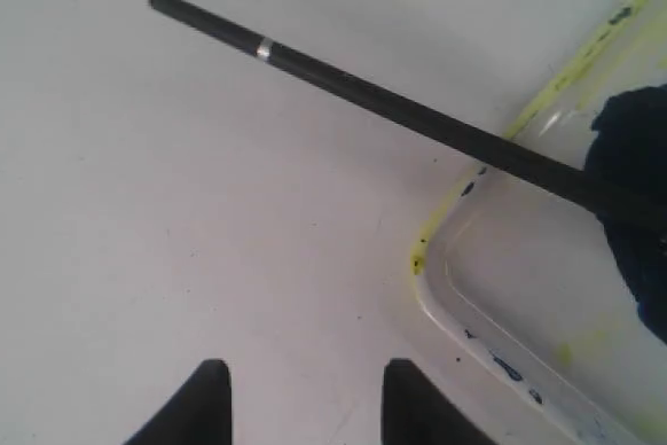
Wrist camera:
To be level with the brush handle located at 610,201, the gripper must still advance 0.138 meters.
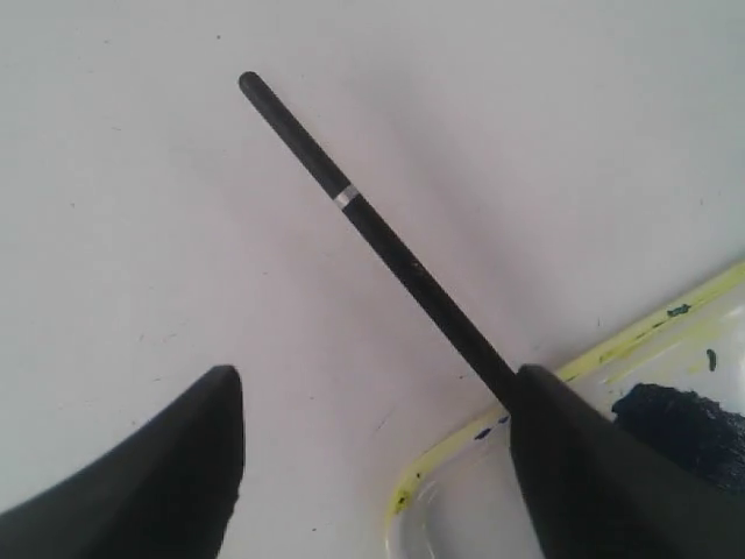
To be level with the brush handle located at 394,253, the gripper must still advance 0.098 meters.
